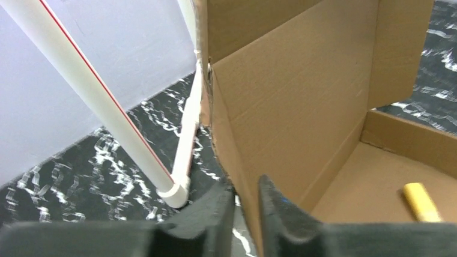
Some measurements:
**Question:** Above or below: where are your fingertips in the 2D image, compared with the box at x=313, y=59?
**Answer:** below

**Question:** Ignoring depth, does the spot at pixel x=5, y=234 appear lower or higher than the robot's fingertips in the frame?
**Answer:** lower

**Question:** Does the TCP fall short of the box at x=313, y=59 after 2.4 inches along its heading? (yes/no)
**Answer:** yes

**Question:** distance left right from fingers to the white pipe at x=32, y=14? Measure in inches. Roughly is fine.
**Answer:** left 6 inches

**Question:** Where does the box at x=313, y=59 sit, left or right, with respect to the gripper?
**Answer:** right

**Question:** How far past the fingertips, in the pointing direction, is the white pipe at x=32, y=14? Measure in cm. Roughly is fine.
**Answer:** 10 centimetres

